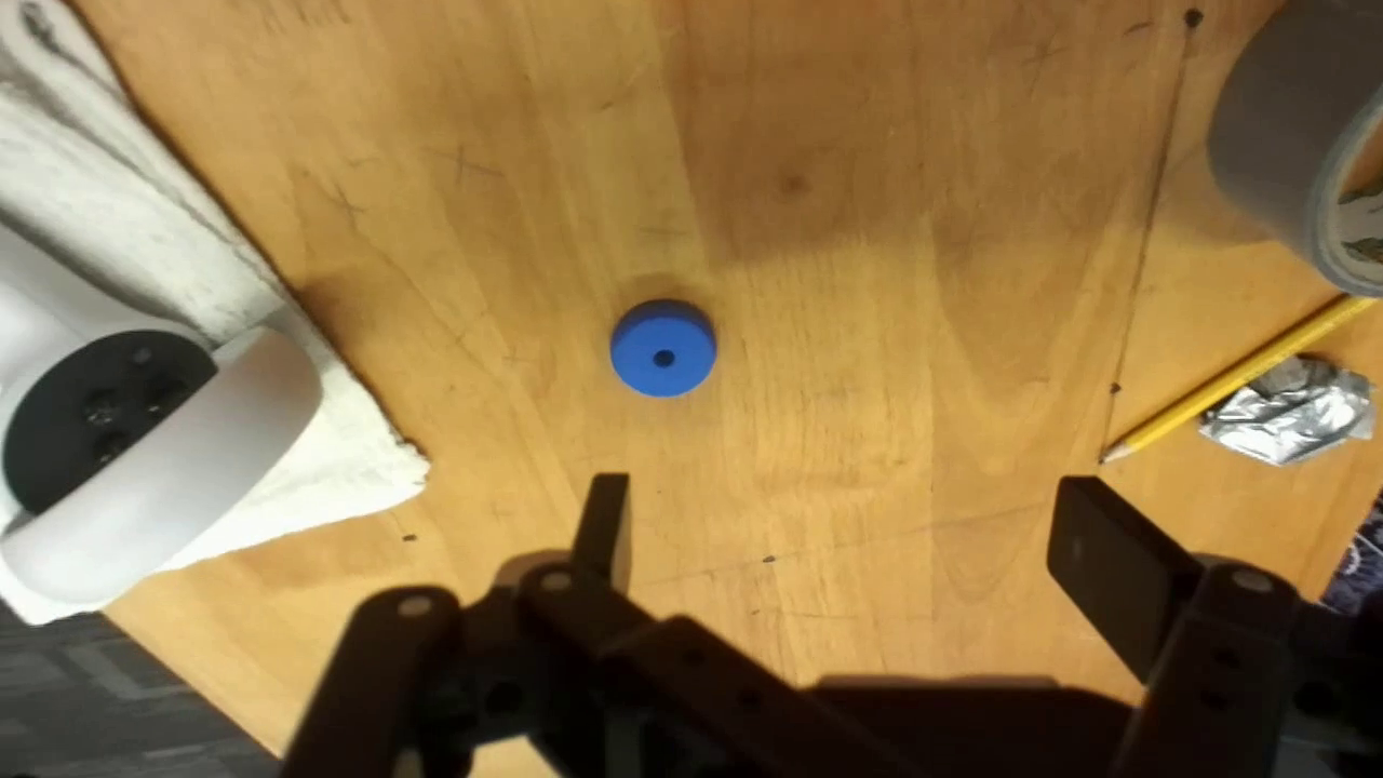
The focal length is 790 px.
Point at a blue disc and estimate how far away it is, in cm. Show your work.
Location: (665, 336)
Edges: (611, 348), (715, 348)
Apparent size = 715 - 611 = 104 px
Real size: about 3.6 cm
Distance from the camera = focal length * real size / apparent size = 790 * 3.6 / 104 = 27.3 cm
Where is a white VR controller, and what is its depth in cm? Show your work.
Location: (213, 403)
Edges: (48, 598), (157, 319)
Apparent size = sqrt((157 - 48)^2 + (598 - 319)^2) = 300 px
Real size: about 8.4 cm
Distance from the camera = focal length * real size / apparent size = 790 * 8.4 / 300 = 22.1 cm
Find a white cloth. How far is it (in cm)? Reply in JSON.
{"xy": [103, 198], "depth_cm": 22.1}
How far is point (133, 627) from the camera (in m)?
0.363
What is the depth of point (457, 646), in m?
0.107
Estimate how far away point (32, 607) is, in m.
0.324
